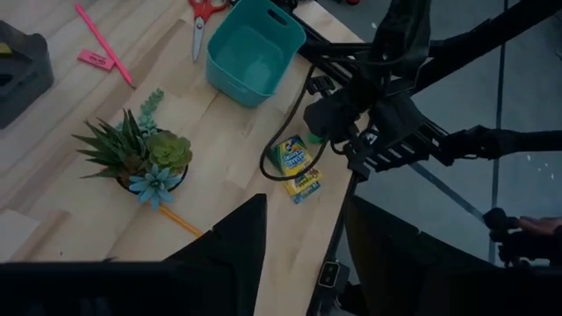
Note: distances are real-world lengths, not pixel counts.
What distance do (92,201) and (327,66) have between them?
0.550 metres

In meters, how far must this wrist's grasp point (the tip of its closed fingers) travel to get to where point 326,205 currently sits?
0.489

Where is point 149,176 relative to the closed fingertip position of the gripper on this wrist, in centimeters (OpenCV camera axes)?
(-18.0, 0.2, 25.1)

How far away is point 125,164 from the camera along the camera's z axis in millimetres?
357

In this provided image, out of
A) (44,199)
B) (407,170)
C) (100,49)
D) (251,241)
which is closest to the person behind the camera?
(251,241)

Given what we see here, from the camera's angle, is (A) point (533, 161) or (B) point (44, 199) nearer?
(B) point (44, 199)

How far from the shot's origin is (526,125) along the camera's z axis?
10.048 ft

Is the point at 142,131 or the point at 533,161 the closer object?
the point at 142,131

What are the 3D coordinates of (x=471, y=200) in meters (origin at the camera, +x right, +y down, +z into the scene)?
(1.539, 0.327, 2.293)

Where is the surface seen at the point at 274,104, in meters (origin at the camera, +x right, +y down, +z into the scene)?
(-0.018, -0.117, 0.598)

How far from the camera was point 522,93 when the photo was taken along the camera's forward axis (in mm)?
3233

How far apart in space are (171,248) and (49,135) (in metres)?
0.242

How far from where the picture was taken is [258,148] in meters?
0.553

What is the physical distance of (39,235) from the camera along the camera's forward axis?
373 mm

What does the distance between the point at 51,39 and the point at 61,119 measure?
137mm

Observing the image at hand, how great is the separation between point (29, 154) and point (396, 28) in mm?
535

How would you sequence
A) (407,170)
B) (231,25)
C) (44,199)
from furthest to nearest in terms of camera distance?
(407,170) → (231,25) → (44,199)

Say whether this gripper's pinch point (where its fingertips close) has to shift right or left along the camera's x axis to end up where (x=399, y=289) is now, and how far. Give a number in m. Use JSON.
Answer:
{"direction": "right", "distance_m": 0.018}

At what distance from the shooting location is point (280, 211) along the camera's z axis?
1.763 feet

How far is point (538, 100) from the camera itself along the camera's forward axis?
3.373 metres

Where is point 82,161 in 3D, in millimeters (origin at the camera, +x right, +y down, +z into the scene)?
(-298, 1, 418)

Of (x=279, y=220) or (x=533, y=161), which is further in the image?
(x=533, y=161)

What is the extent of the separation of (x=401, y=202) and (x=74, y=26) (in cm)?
194.9

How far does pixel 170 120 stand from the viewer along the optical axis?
0.492 meters

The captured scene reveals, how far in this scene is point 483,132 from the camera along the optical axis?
693mm

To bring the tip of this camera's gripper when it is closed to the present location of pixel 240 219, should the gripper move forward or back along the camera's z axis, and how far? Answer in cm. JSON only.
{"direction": "back", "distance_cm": 2.9}

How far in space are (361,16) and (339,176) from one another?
6.830 ft
